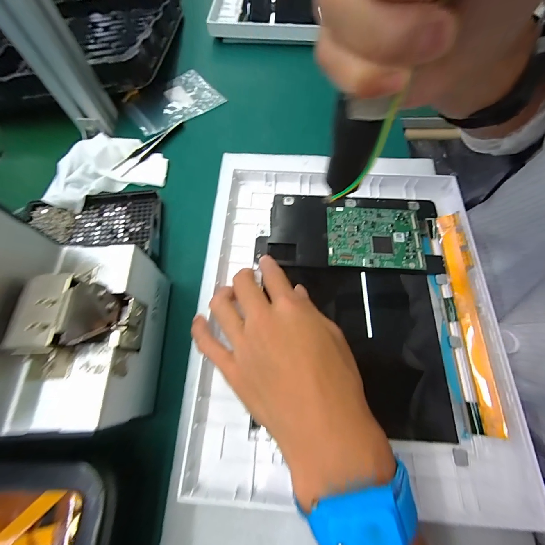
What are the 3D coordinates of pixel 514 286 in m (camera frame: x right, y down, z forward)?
(0.224, 0.013, 0.235)

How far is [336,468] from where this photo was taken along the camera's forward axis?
12.5 centimetres

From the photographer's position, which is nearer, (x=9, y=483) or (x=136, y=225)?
(x=9, y=483)

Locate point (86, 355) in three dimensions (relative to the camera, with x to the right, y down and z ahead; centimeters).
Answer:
(-11.8, 5.2, 16.0)

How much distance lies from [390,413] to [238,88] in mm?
633

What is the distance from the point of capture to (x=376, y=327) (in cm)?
47.8

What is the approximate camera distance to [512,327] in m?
0.216

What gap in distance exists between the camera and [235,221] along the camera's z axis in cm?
27.8

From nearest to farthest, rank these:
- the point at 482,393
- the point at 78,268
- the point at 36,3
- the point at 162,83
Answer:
1. the point at 78,268
2. the point at 482,393
3. the point at 36,3
4. the point at 162,83

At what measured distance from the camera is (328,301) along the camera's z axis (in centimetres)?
50.0

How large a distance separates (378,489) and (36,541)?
24.1cm

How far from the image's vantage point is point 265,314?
17.4 cm

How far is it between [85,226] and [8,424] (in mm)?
195

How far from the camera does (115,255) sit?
189 millimetres

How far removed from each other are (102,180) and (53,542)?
0.327 meters

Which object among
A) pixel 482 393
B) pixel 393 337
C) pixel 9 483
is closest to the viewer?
pixel 9 483

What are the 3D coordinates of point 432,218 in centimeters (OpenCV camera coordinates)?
(17.4, -5.9, 27.6)

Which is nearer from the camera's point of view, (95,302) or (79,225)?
(95,302)

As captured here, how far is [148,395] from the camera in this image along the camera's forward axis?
20.8 cm

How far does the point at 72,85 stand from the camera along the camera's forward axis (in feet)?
0.954

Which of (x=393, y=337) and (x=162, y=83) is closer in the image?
(x=162, y=83)

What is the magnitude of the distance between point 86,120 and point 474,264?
0.473 m

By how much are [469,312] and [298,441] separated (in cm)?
19.7
